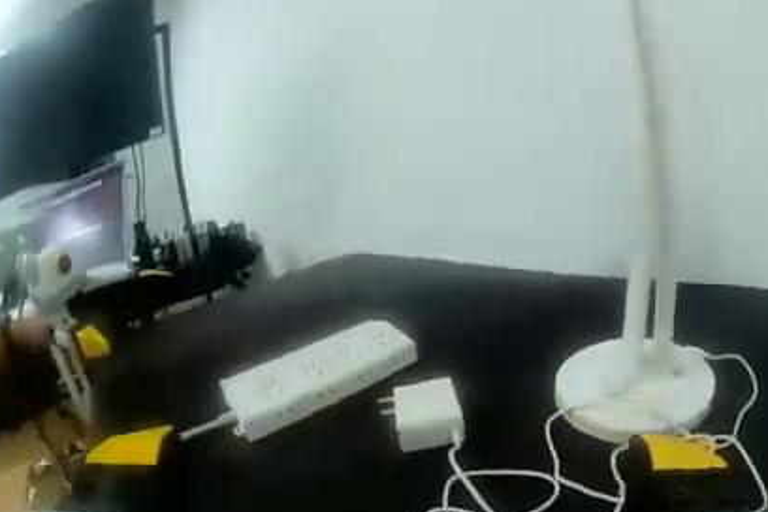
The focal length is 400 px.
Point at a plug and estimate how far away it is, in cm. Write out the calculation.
Location: (424, 415)
Edges: (393, 422), (460, 408)
Apparent size = √((460 - 393)² + (422 - 408)²) = 68 px
Physical size ≈ 5.2 cm
Depth = focal length · physical size / apparent size = 400 · 5.2 / 68 = 30.6 cm
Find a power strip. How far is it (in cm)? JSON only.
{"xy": [317, 375], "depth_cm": 37.2}
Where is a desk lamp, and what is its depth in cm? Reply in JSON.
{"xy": [646, 145], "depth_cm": 24.1}
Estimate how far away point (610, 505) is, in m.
0.188
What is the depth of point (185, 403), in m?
0.387
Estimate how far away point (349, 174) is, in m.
0.998
